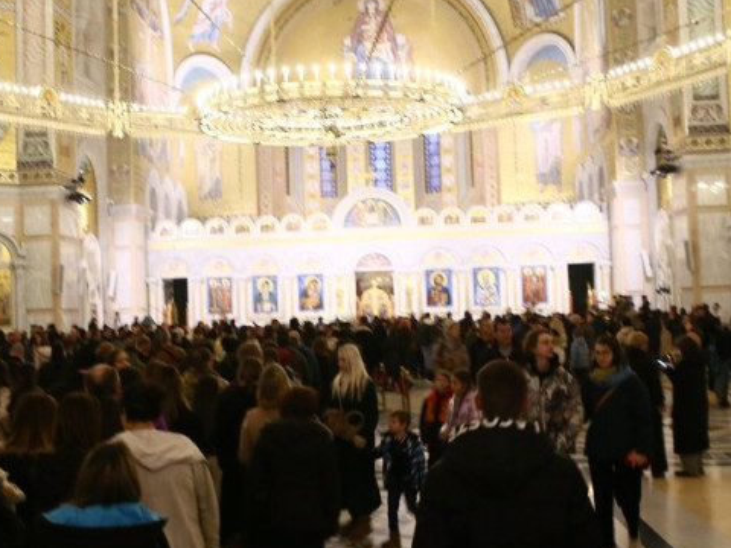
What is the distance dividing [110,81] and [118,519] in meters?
25.2

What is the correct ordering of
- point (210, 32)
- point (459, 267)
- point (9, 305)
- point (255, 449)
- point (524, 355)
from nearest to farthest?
point (255, 449), point (524, 355), point (9, 305), point (459, 267), point (210, 32)

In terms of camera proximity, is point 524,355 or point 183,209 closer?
point 524,355

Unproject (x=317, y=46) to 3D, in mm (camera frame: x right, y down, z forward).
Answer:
(-1859, -8730, 39804)

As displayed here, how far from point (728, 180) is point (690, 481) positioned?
12.5m

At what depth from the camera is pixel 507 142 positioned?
37948 mm

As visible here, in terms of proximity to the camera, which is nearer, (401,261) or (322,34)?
(401,261)

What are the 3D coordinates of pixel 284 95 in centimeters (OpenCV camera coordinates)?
(-127, -277, 1601)

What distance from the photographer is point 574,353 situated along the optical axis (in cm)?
1323

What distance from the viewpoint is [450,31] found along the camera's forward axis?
129 ft

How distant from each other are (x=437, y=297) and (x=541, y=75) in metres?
10.6

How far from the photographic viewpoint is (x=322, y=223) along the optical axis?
104ft

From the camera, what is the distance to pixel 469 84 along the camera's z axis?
39.1 metres

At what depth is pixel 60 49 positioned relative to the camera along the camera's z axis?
2269 cm

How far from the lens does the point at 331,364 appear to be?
11338 millimetres

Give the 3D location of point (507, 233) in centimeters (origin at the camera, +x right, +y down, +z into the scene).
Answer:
(412, -118, 3076)

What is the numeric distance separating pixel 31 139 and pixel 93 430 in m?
19.5

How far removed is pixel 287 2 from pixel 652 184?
1815cm

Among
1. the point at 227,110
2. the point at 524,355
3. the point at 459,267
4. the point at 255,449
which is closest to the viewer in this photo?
the point at 255,449

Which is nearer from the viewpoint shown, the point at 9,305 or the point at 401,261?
the point at 9,305

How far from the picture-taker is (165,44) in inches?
1391

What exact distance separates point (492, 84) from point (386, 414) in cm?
2417

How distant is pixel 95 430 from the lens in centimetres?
423
